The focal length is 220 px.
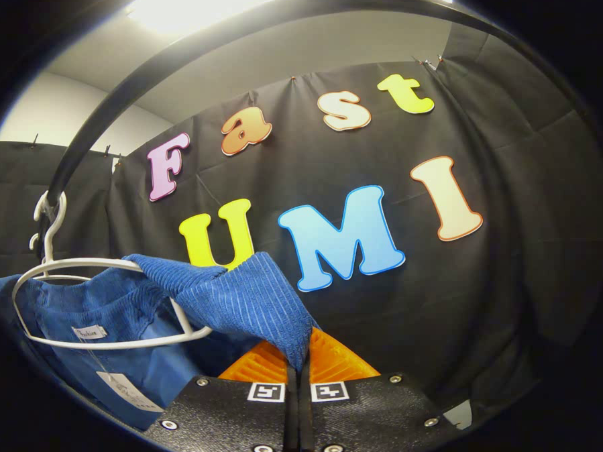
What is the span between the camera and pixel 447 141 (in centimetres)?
61.6

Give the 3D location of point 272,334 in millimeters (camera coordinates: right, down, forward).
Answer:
(-16, 68, 105)

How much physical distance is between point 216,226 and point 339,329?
0.61 meters

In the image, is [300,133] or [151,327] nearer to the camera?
[151,327]

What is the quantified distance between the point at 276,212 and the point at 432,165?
1.939 feet

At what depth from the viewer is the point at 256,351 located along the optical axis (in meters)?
0.10

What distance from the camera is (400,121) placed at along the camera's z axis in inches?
26.59

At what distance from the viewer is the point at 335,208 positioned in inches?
27.59

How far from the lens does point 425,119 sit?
648 mm

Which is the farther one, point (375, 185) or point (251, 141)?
point (251, 141)

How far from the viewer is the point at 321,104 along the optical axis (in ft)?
2.49

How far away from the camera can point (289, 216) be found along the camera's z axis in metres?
0.73

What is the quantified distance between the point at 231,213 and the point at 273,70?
219.0 cm

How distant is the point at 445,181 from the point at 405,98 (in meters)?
0.44

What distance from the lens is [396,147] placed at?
67.1cm

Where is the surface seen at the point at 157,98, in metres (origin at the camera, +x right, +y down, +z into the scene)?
(-1.612, -1.640, 1.580)

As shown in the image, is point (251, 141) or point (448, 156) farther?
point (251, 141)
